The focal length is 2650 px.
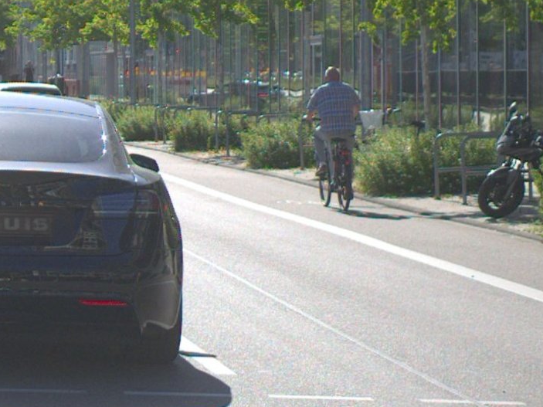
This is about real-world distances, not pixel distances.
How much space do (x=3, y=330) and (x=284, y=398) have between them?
4.82ft

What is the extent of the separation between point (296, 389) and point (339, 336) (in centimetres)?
317

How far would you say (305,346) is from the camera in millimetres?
15956

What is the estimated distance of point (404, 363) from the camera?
14.9m

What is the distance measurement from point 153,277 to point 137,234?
23cm

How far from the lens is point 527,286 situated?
70.0ft

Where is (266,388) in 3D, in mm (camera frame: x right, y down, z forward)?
(-24, 928, 13394)

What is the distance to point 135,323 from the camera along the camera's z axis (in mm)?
12683

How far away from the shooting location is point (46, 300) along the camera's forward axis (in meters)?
12.6

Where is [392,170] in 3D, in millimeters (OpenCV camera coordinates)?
(1663, -459, 36694)

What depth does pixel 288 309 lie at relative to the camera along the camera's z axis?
18.6 m

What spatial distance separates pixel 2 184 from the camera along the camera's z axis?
12381 millimetres

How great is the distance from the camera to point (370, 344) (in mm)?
16336

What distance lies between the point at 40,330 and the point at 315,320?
5.57 metres

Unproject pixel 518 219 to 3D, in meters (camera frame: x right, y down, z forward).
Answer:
(2.83, 0.18, 30.63)

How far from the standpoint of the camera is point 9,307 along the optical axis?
40.2 feet

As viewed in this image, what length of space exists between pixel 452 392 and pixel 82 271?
2.17 metres

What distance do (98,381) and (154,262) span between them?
1009mm
